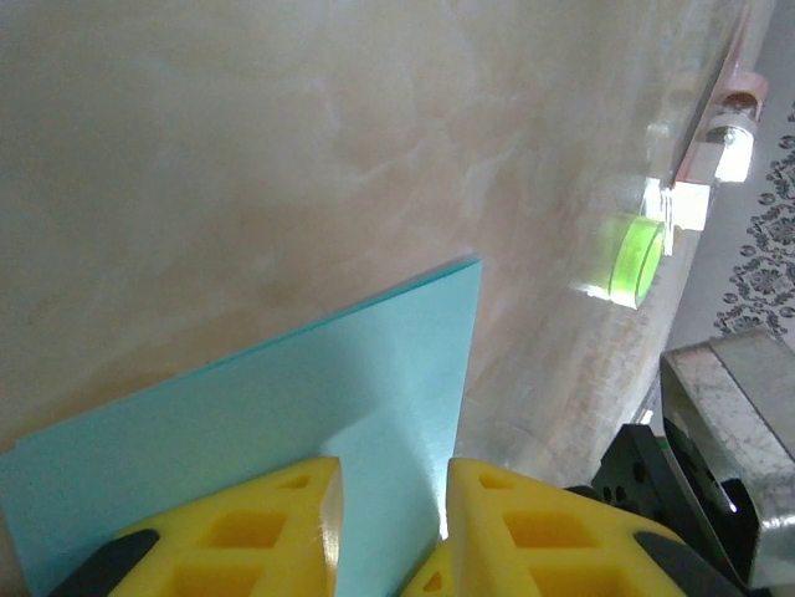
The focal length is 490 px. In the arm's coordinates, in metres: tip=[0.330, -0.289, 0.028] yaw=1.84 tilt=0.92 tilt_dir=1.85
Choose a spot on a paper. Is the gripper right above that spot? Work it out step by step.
Paper: at (363, 386)
Going straight down, the gripper lands at: (342, 451)
Offset right in the image ≈ 0.007 m
Offset up in the image ≈ 0.013 m
Image right, in the arm's axes = (cos(yaw), sin(yaw)) = (cos(1.84), sin(1.84)) = (-0.266, 0.964)
Image up, in the arm's axes = (-sin(yaw), cos(yaw)) = (-0.964, -0.266)
Move = offset right × image right + offset up × image up = 0.007 × (-0.266, 0.964) + 0.013 × (-0.964, -0.266) = (-0.014, 0.003) m
Target = tip + move = (0.330, -0.289) + (-0.014, 0.003) = (0.316, -0.286) m
Distance to move = √((-0.014)² + 0.003²) = 0.014 m
Lined up (within 0.02 m)? 0.014 < 0.02, so yes
